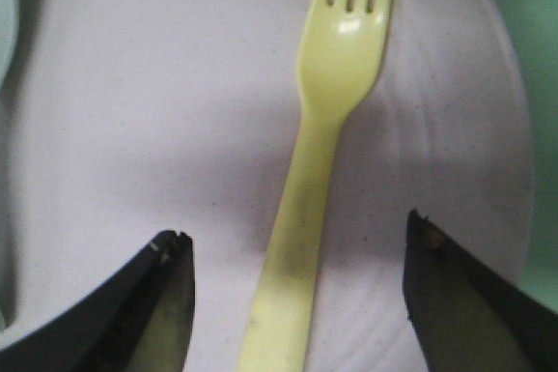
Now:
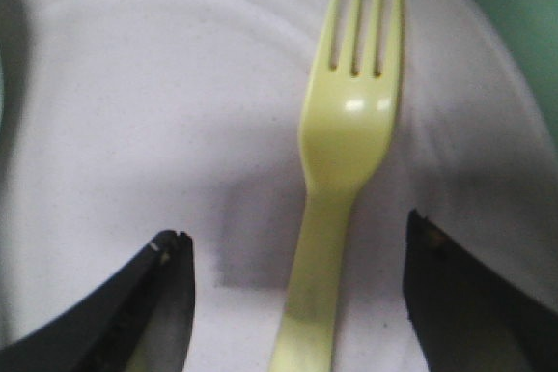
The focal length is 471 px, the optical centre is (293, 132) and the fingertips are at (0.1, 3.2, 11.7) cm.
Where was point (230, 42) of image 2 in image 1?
out of view
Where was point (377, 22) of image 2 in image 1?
out of view
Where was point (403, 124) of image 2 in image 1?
[390, 57]
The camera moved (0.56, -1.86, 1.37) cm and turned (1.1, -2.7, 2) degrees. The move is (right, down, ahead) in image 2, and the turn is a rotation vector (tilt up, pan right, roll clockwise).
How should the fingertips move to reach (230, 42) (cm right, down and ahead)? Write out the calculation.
Match in image 1: out of view, so can't triangulate
Depth by eye: about 13.5 cm
Right of the camera = (x - centre x) * depth / focal length = (230 - 293) * 13.5 / 471 = -1.8 cm
Down from the camera = (y - centre y) * depth / focal length = (42 - 132) * 13.5 / 471 = -2.6 cm
From the fingertips = (right, down, depth) - fingertips = (-1.8, -2.6, 13.5) - (0.1, 3.2, 11.7) = (-1.9, -5.8, 1.8) cm
Would the fingertips close on that exact spot? no
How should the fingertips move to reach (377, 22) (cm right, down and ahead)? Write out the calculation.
Match in image 1: out of view, so can't triangulate
Depth by eye: about 12.2 cm
Right of the camera = (x - centre x) * depth / focal length = (377 - 293) * 12.2 / 471 = 2.2 cm
Down from the camera = (y - centre y) * depth / focal length = (22 - 132) * 12.2 / 471 = -2.8 cm
From the fingertips = (right, down, depth) - fingertips = (2.2, -2.8, 12.2) - (0.1, 3.2, 11.7) = (2.1, -6.0, 0.5) cm
Would the fingertips close on that exact spot? no
